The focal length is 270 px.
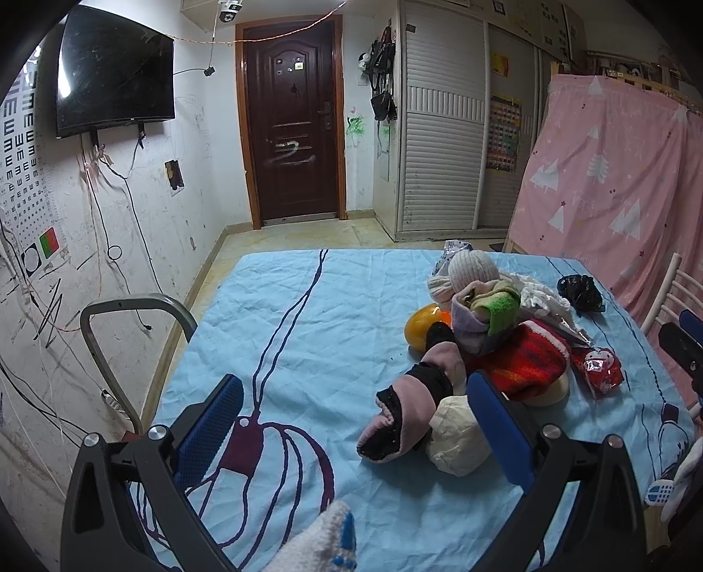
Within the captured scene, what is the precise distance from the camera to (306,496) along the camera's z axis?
0.424 feet

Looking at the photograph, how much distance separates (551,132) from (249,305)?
1909 millimetres

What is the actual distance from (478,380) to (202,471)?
0.358ft

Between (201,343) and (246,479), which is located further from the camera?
(201,343)

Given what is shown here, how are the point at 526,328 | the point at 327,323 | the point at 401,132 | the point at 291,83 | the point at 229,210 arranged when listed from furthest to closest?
1. the point at 229,210
2. the point at 291,83
3. the point at 401,132
4. the point at 327,323
5. the point at 526,328

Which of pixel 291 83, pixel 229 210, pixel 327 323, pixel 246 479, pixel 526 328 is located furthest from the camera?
pixel 229 210

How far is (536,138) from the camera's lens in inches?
66.66

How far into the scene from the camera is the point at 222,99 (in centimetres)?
162.7

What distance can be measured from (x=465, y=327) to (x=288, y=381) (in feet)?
0.45

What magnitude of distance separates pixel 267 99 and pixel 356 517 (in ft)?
8.54

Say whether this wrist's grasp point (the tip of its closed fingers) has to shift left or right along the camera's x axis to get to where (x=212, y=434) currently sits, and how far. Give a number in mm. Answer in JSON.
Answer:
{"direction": "left", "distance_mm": 49}

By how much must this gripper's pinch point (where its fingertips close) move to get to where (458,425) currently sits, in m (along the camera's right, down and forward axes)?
(0.057, 0.033, -0.004)

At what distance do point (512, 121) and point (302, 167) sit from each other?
194.8 centimetres

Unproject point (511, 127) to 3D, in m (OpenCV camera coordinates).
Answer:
(1.361, -1.482, 1.669)

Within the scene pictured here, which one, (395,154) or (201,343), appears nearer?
(201,343)

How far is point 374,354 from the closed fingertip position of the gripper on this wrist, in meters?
0.10

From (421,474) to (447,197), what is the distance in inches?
85.21

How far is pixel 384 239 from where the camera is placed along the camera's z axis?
217.2 centimetres

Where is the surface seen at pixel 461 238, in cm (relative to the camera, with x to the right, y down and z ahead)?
(94.5, -53.9, 218.1)

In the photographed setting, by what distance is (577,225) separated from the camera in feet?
3.49

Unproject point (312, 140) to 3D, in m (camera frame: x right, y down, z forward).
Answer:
(-0.362, -1.423, 2.094)

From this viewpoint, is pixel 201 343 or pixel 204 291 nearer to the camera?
pixel 201 343

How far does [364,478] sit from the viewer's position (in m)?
0.14

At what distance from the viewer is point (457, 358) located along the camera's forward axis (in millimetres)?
173

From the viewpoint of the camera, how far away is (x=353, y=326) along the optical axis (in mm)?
255

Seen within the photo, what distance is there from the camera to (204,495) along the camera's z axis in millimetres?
120

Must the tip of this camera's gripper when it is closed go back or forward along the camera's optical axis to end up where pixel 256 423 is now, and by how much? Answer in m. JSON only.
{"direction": "forward", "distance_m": 0.040}
